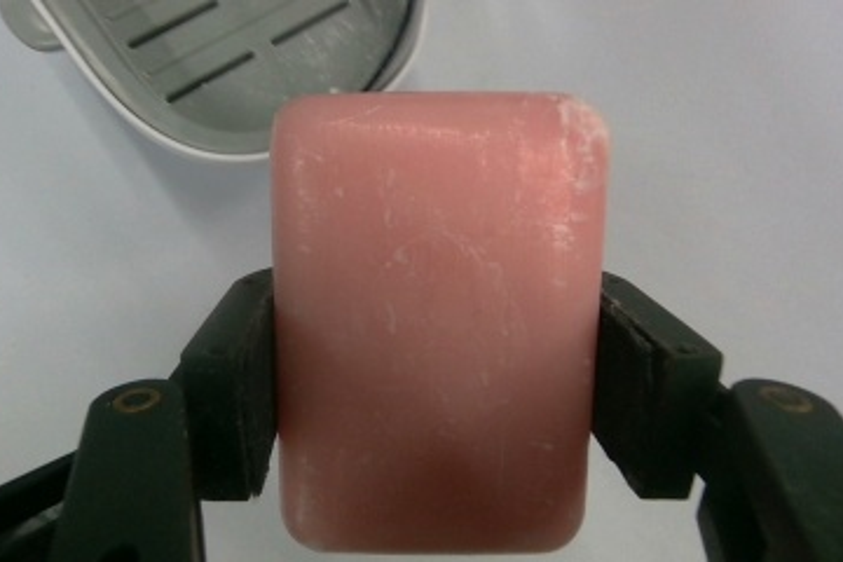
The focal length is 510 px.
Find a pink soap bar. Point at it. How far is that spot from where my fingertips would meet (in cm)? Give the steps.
Where the fingertips would meet: at (425, 310), depth ≈ 11.2 cm
Pink soap bar: at (439, 186), depth ≈ 7.3 cm
Ahead = object depth − fingertip depth = 7.3 − 11.2 = -3.9 cm
Right of the fingertips ≈ -0.1 cm
Down from the fingertips ≈ -2.0 cm
Straight-line distance = √(ahead² + right² + down²) = √((-3.9)² + (-0.1)² + (-2.0)²) = 4.4 cm
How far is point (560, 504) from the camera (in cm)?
8.0
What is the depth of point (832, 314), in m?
0.171
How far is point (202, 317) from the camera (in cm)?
17.2
